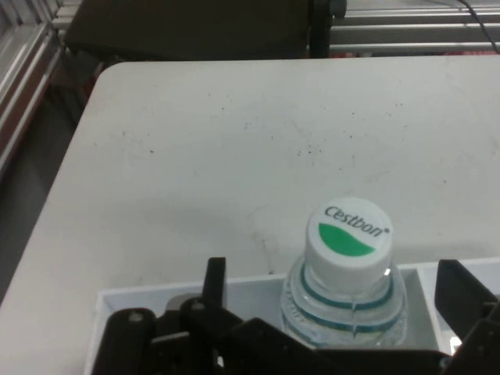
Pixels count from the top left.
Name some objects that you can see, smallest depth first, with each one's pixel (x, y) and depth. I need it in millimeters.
- clear plastic water bottle: [346, 288]; 183 mm
- white plastic box: [256, 296]; 301 mm
- black chair: [129, 30]; 613 mm

